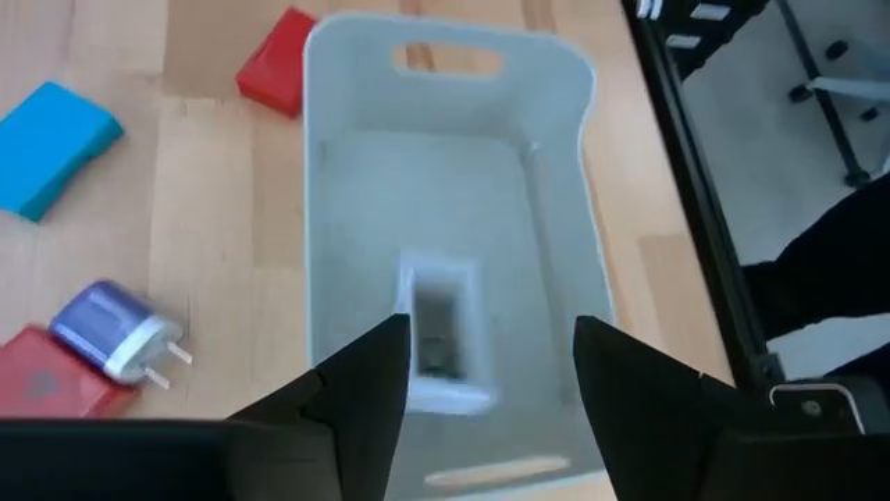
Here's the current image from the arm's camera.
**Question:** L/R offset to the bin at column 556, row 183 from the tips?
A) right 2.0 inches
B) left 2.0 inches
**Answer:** A

